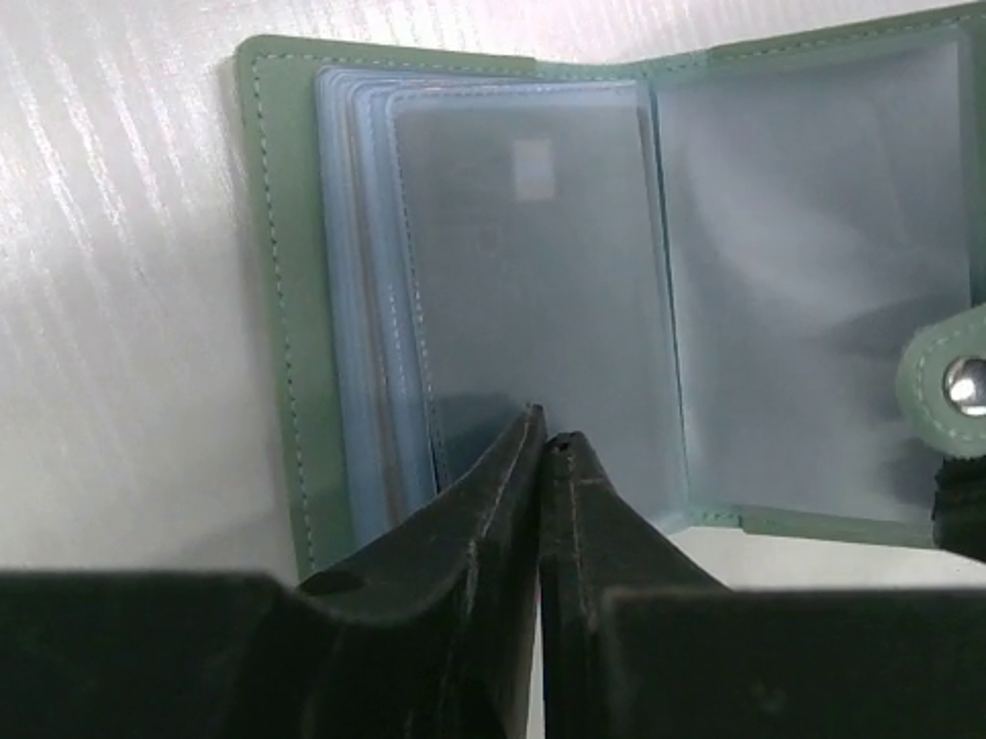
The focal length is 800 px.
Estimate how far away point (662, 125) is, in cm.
16.6
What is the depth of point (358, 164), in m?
0.140
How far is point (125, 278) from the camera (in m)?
0.128
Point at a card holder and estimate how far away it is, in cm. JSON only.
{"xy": [737, 258], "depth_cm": 16.5}
